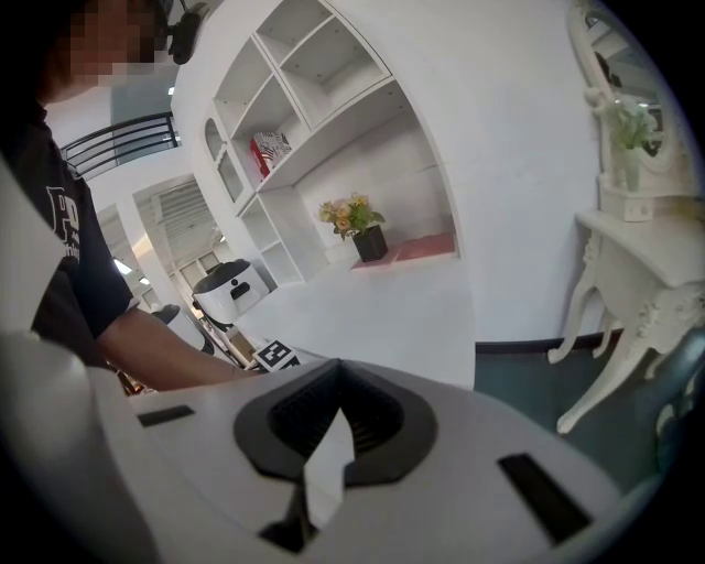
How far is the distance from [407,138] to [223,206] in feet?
5.373

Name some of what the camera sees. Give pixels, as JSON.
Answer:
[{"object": "ornate white table", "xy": [643, 263]}]

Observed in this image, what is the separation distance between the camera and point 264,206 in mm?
697

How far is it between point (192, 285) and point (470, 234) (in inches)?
285.90

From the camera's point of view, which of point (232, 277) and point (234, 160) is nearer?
point (234, 160)

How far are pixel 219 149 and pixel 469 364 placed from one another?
131.7cm

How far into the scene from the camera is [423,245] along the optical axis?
579 mm

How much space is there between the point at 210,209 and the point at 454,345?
2.311m

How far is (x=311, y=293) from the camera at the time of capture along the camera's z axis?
0.689m

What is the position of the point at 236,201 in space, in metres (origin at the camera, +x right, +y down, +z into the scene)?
(-0.598, -0.439, 0.758)

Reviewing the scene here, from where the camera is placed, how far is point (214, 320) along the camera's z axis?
1061 millimetres

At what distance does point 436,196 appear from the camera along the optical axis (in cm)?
54.2

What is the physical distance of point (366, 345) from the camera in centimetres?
31.7

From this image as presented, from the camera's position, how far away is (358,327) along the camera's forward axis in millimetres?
374

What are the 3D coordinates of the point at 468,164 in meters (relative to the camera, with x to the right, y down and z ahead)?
(0.410, -0.394, 0.418)

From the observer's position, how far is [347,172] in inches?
25.98

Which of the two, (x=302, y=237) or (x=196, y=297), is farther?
(x=196, y=297)
